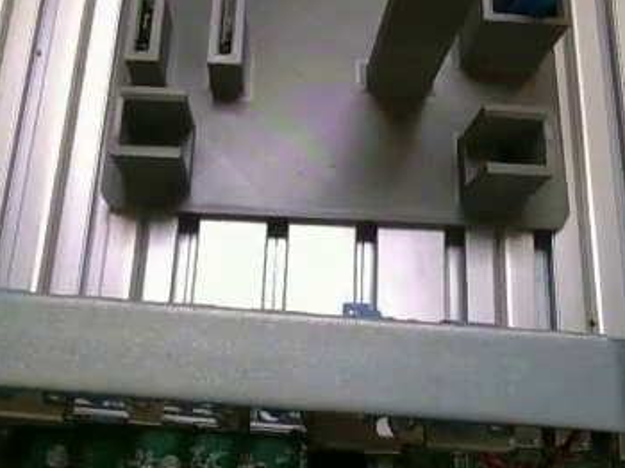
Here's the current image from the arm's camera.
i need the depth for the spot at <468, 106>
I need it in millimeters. 333 mm.
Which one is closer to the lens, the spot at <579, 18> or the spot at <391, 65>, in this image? The spot at <391, 65>.
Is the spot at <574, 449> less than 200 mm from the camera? No.
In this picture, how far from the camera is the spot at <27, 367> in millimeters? 120 mm.
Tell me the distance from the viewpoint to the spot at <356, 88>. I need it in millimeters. 330 mm.
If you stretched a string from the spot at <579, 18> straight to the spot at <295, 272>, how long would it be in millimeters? 199 mm.
